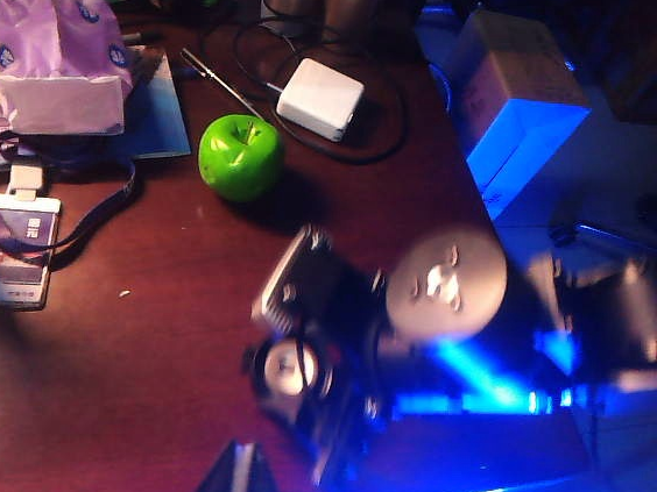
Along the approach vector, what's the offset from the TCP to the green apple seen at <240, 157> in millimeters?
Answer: Around 376mm.
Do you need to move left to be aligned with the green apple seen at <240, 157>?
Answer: Yes.
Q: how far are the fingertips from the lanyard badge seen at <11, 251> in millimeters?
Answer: Around 413mm.
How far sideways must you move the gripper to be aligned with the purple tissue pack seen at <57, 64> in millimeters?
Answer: Left by 191mm.
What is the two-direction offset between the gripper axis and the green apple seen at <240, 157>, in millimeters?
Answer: Left by 42mm / down by 82mm.
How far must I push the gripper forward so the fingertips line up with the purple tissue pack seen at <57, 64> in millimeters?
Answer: Around 391mm.
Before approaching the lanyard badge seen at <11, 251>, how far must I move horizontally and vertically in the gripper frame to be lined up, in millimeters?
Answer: Left by 228mm / down by 143mm.
